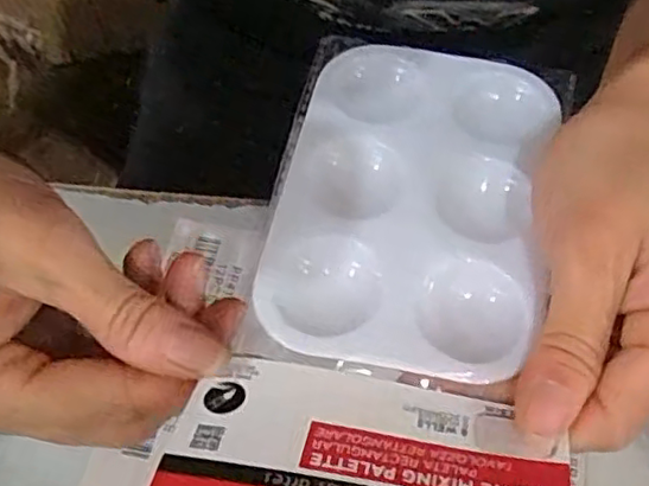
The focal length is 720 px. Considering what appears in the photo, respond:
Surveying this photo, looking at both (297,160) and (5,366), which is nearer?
(5,366)

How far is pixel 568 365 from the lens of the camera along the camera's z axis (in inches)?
7.21

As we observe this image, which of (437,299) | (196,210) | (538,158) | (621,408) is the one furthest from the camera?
(196,210)

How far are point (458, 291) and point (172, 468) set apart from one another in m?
0.093

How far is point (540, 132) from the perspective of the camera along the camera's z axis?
0.240 meters

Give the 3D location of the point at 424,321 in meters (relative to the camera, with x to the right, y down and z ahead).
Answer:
(0.029, 0.023, 0.206)

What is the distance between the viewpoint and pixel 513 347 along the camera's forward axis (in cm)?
20.0

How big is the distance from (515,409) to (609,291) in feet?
0.133

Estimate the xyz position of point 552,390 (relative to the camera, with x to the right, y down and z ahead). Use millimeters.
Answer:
(60, 39, 182)

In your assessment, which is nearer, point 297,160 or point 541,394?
point 541,394

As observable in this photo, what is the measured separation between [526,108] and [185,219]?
0.177 m

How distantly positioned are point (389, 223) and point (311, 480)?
85 mm

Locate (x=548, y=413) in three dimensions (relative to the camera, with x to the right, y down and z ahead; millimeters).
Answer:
(58, 44, 178)

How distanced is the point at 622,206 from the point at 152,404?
0.136m

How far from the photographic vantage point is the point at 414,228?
0.730 ft

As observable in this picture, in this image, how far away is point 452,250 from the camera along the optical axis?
0.218 metres

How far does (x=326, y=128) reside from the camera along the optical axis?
0.801 ft

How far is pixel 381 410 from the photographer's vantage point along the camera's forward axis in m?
0.188

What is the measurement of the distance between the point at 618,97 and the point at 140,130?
0.336 meters

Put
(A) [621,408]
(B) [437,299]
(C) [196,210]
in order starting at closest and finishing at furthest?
(A) [621,408]
(B) [437,299]
(C) [196,210]

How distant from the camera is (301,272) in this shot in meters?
0.215

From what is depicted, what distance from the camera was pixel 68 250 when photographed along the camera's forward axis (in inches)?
7.67
